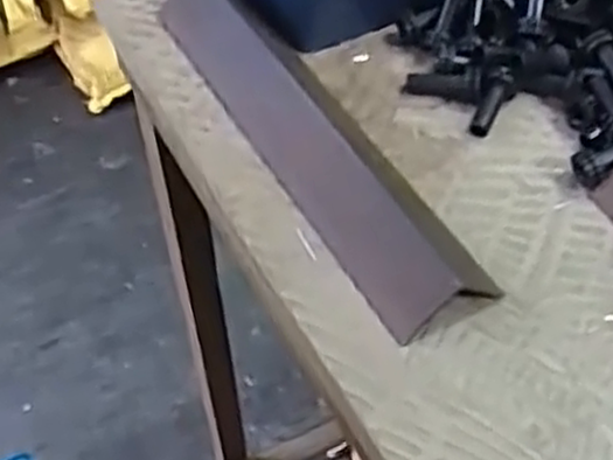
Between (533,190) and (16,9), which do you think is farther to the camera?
(16,9)

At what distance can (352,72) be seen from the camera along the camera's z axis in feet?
1.486

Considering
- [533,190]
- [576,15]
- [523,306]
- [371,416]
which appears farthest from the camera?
[576,15]

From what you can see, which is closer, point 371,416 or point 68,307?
point 371,416

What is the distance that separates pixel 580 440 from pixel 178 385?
3.342 ft

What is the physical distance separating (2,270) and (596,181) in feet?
4.041

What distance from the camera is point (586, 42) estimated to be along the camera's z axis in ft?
1.411

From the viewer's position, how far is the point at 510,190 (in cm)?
40.1

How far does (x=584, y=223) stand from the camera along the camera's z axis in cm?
38.8

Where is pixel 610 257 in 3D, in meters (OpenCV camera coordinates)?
(0.133, 0.012, 0.374)

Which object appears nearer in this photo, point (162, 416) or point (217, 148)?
point (217, 148)

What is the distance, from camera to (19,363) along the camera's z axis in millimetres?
1303

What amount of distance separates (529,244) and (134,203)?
3.890 feet

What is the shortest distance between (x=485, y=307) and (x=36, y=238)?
125.7cm

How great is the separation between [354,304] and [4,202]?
4.257 feet

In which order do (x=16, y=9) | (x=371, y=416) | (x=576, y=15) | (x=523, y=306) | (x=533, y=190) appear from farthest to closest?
(x=16, y=9) → (x=576, y=15) → (x=533, y=190) → (x=523, y=306) → (x=371, y=416)

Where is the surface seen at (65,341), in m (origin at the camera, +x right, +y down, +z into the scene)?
(-0.352, 0.163, 1.321)

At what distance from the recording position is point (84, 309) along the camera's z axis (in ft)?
4.443

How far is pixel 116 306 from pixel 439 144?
1.012 m

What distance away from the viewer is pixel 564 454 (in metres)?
0.314

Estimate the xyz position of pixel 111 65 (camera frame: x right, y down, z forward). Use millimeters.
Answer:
(-359, -303, 1632)

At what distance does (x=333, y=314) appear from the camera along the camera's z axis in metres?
0.353

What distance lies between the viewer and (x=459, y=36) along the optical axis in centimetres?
44.7
